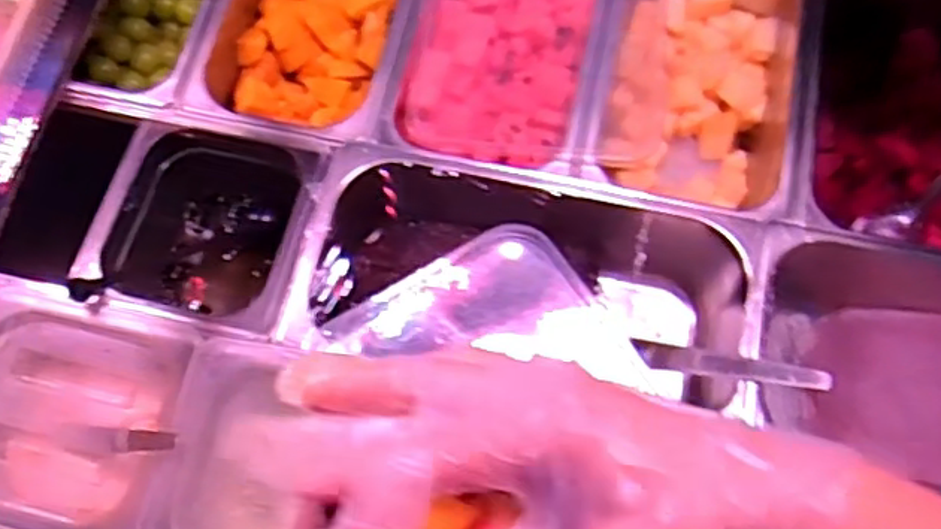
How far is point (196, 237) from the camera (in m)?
0.631
